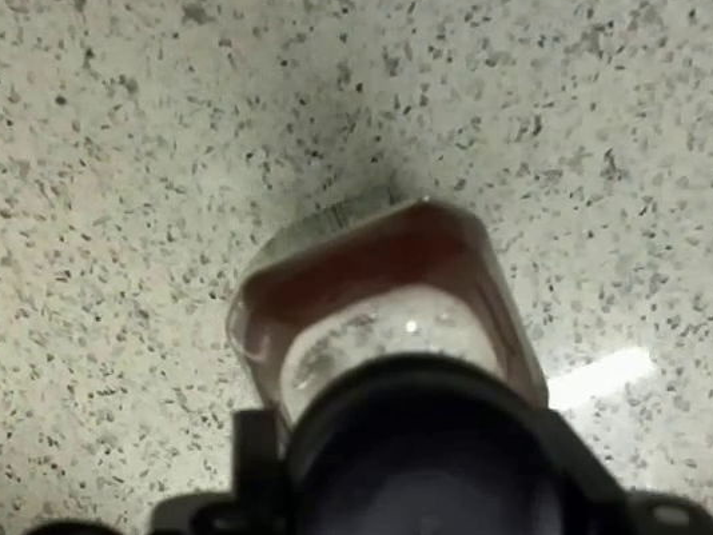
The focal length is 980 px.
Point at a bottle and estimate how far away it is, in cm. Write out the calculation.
Location: (370, 283)
Endpoints: (230, 319), (509, 297)
Apparent size = sqrt((509 - 230)^2 + (319 - 297)^2) = 280 px
Physical size: about 6.1 cm
Depth = focal length * physical size / apparent size = 980 * 6.1 / 280 = 21.4 cm
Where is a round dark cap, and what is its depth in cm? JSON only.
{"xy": [423, 483], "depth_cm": 13.7}
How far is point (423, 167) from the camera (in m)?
0.35
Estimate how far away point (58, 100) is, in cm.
35.1
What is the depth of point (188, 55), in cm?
34.4
